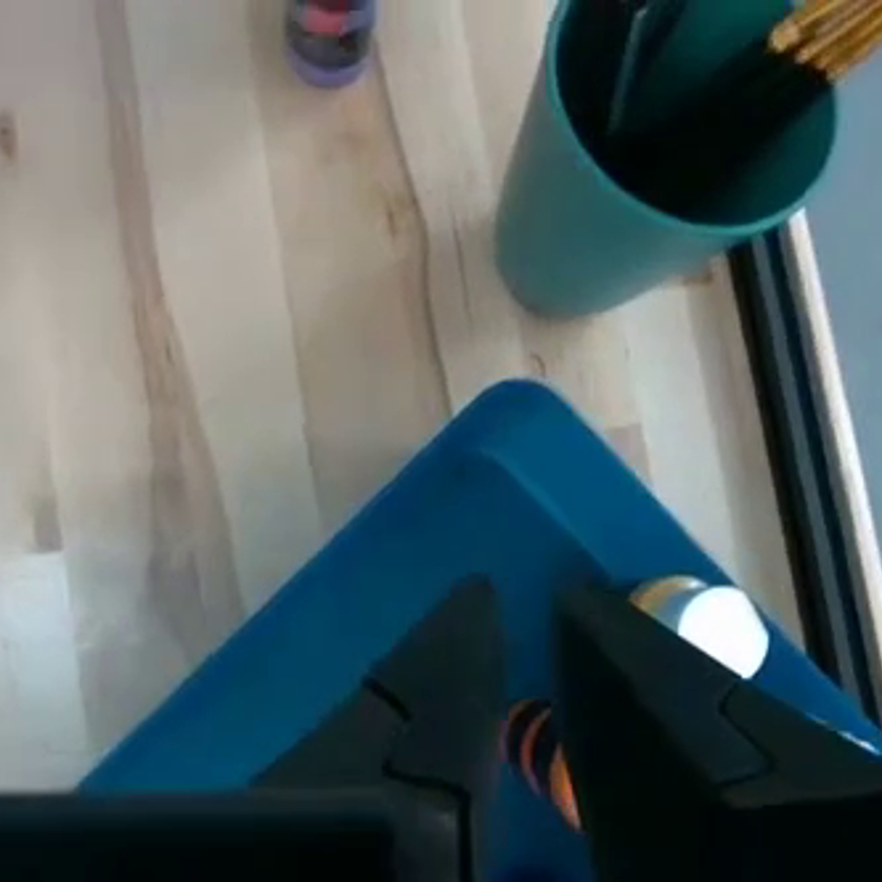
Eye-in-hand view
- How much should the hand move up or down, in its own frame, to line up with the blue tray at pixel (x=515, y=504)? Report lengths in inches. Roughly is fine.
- Down by 3 inches
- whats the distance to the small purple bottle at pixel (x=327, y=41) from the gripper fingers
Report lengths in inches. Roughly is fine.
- 11 inches
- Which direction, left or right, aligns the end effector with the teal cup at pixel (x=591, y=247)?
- Right
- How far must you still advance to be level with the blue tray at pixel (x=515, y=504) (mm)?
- 209 millimetres
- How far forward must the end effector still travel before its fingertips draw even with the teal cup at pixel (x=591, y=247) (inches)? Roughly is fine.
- 7 inches
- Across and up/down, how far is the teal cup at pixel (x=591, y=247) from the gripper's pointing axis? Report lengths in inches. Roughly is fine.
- Right by 1 inch; up by 1 inch
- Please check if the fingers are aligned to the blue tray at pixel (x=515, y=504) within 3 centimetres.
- No
